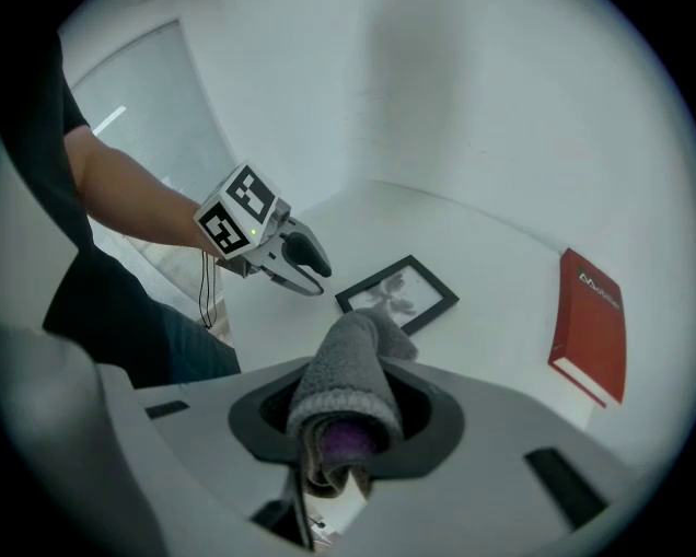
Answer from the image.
The surface at (304, 329) lies at roughly 24 centimetres from the camera.
The distance between the lens and the surface at (387, 222) is 37 centimetres.
Checking the surface at (262, 256) against the surface at (241, 340), the farther from the camera turns out to be the surface at (241, 340).
Checking the surface at (207, 216) against the surface at (370, 185), the one with less depth is the surface at (207, 216).
The range from the camera to the surface at (401, 326) is 21 centimetres.
The distance separating the surface at (207, 216) and the surface at (401, 326) is roughly 26 centimetres.
